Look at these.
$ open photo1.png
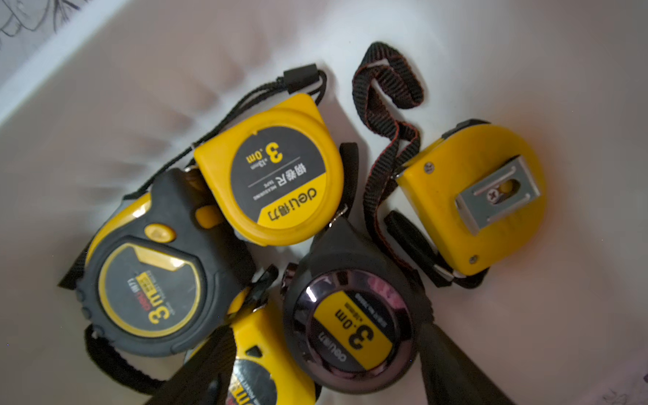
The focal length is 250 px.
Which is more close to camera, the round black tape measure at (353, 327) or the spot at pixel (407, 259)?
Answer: That's the round black tape measure at (353, 327).
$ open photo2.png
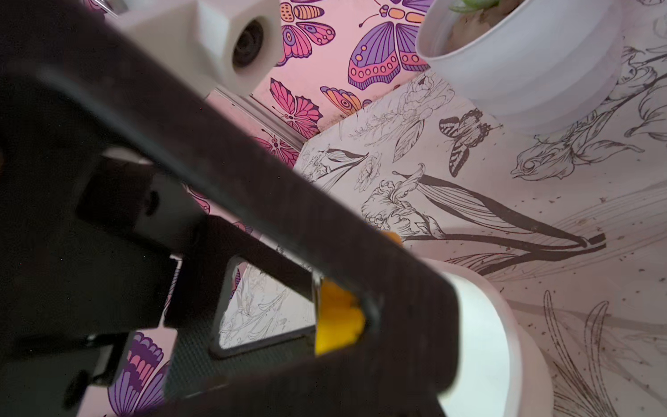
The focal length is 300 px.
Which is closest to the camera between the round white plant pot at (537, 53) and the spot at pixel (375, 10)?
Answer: The round white plant pot at (537, 53) is nearer.
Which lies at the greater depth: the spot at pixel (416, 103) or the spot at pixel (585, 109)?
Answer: The spot at pixel (416, 103), I'd say.
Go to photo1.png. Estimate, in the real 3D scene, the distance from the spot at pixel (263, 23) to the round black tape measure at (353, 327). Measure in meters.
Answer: Close to 0.139 meters.
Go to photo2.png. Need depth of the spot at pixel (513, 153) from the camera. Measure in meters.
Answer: Estimated at 0.257 meters.
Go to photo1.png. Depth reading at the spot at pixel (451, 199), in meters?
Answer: Somewhere near 0.111 meters.
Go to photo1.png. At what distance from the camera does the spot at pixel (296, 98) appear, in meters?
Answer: The depth is 0.108 meters.
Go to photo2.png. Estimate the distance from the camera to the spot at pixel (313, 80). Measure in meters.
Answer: Roughly 0.650 meters.
